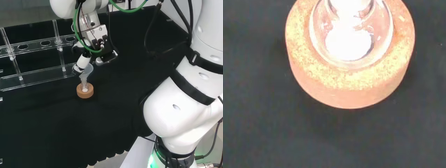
[INFO] the surface at (248, 43) camera depth: 31 centimeters.
[INFO] range to the flask located at (350, 34): 27 centimeters.
[INFO] lens-to-stand located at (350, 77) distance: 27 centimeters.
[INFO] sensor-to-surface at (280, 79) distance: 30 centimeters.
[INFO] the surface at (282, 132) camera range: 29 centimeters.
